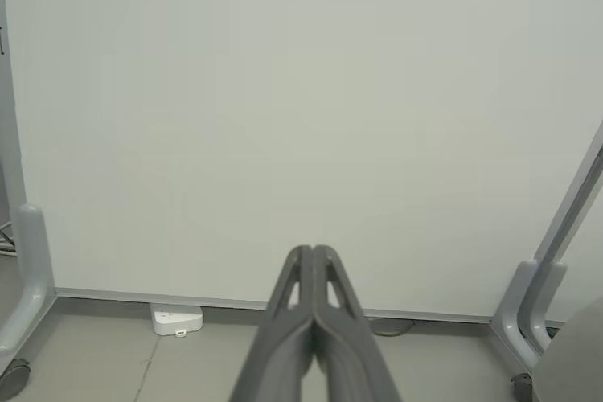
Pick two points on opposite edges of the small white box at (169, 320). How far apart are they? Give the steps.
True size ≈ 9.3 cm
Edges: (152, 319), (201, 322)
Size in pixels = sqrt((201 - 152)^2 + (322 - 319)^2) = 49 px
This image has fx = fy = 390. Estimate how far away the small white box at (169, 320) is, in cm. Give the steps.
Distance = focal length * true size / size in pixels = 390 * 9.3 / 49 = 74.0 cm
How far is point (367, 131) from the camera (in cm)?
65.3
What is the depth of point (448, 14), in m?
0.581
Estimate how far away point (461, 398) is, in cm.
77.4
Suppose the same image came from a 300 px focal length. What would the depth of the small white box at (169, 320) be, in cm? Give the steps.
Distance = focal length * true size / size in pixels = 300 * 9.3 / 49 = 56.9 cm
